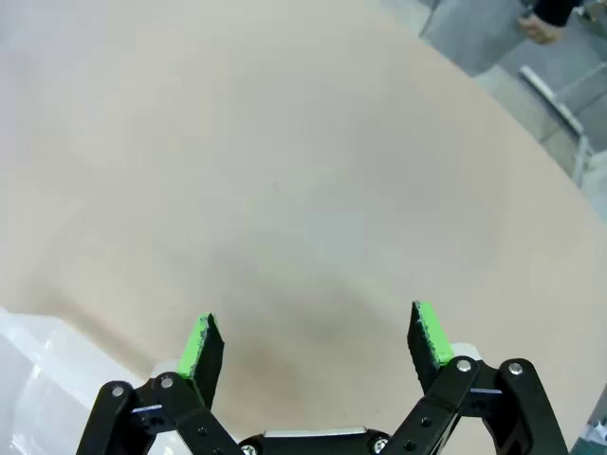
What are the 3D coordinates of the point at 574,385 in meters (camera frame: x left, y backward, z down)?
(-0.293, -0.270, 0.167)

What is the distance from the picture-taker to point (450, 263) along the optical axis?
268 millimetres

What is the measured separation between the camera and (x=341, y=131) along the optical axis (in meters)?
0.269

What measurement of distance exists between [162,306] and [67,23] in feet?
1.042

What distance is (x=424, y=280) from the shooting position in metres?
0.264

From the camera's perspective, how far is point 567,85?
4.397 ft

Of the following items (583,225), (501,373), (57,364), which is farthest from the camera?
(583,225)

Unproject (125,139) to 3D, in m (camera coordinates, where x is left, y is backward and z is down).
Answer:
(0.148, -0.246, -0.077)

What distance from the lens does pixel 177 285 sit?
23.9 cm

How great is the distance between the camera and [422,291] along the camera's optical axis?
263mm

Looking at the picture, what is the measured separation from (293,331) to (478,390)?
0.173 meters

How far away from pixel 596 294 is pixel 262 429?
0.375 metres

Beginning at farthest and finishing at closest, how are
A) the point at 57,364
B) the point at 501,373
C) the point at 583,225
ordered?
the point at 583,225
the point at 57,364
the point at 501,373

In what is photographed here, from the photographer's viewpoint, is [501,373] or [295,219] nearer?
[501,373]

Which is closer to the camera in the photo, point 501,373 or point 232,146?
point 501,373

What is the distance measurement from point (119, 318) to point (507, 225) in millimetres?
339

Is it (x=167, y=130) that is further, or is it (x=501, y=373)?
(x=167, y=130)

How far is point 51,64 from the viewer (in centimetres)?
24.4

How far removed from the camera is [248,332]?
0.795ft

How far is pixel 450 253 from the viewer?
269 millimetres

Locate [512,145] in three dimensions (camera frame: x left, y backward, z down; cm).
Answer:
(-20.2, -29.1, -8.8)

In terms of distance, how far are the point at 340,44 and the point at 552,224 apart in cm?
27.4

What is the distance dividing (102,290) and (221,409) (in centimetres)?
12.8
